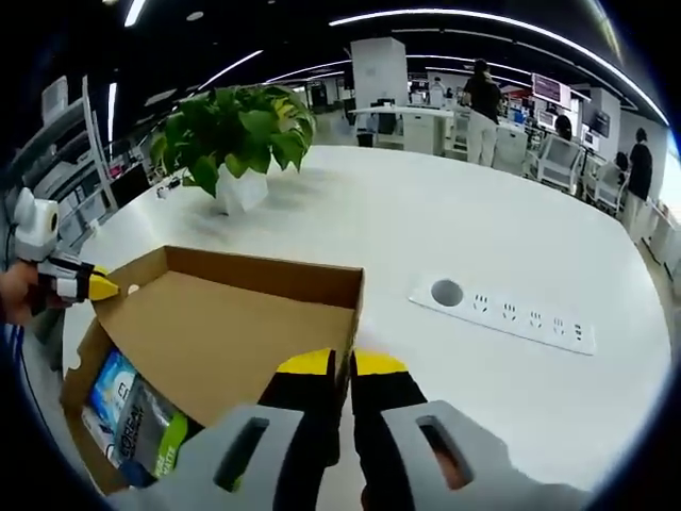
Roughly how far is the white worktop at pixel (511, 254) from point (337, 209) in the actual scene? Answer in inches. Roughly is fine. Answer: 13 in
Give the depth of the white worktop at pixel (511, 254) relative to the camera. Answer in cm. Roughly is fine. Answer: 28 cm
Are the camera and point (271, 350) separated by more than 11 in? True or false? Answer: false
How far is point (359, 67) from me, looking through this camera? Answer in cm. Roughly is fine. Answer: 392 cm
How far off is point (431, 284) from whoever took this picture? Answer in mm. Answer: 261 mm
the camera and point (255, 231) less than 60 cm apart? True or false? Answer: true
